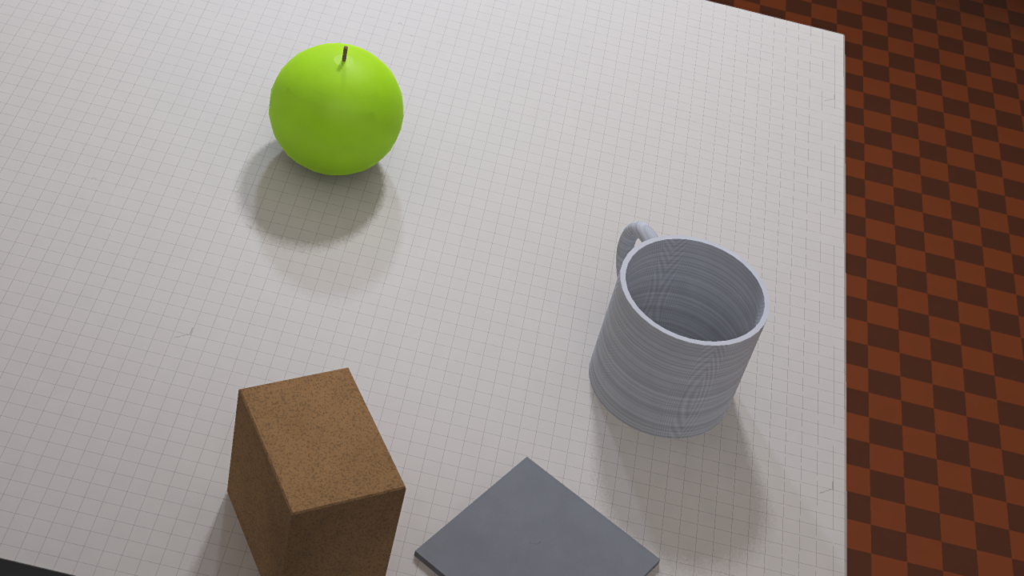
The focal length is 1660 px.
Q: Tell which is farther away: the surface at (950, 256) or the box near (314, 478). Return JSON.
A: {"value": "surface at (950, 256)"}
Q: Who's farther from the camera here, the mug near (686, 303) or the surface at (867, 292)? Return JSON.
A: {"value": "surface at (867, 292)"}
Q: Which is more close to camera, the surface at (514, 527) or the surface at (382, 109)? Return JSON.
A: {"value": "surface at (514, 527)"}
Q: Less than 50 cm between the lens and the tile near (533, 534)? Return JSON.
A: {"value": false}
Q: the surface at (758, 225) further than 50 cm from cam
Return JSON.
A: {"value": true}
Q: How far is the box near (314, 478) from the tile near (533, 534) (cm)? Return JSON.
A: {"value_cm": 14.9}
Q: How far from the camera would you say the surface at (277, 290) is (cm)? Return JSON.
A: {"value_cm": 96.5}
